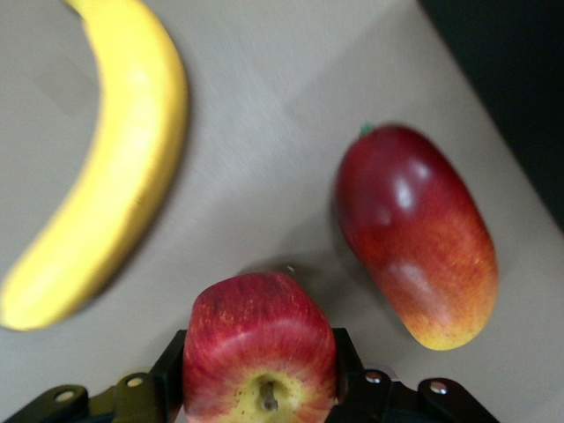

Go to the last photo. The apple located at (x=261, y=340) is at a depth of 12.8cm.
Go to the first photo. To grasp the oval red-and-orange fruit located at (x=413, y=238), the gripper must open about 5.9cm.
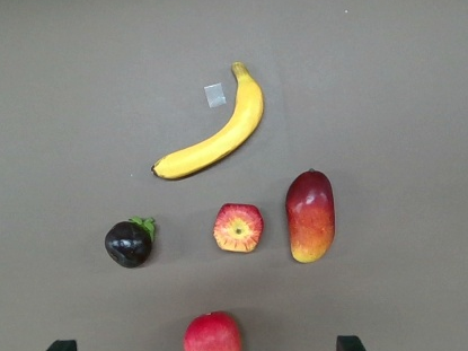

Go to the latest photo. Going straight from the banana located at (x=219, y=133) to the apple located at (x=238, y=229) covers 12.9cm.
